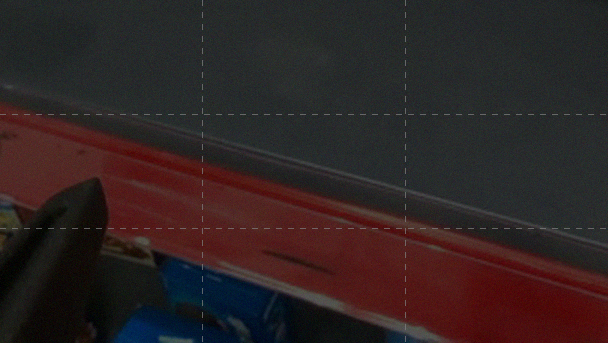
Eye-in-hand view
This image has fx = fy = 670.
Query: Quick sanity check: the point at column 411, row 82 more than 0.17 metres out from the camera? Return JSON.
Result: {"answer": true}
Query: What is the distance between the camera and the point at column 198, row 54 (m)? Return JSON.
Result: {"answer_m": 0.269}
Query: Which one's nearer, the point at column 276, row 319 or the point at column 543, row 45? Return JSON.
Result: {"answer": "point at column 543, row 45"}
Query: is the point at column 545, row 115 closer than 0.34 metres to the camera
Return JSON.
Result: {"answer": true}
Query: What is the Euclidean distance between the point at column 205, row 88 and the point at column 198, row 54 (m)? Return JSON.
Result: {"answer_m": 0.023}
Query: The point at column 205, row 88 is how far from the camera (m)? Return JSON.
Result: {"answer_m": 0.253}
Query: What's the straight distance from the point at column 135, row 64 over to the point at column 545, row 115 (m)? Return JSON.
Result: {"answer_m": 0.155}
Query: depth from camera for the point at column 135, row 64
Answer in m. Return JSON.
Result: {"answer_m": 0.268}
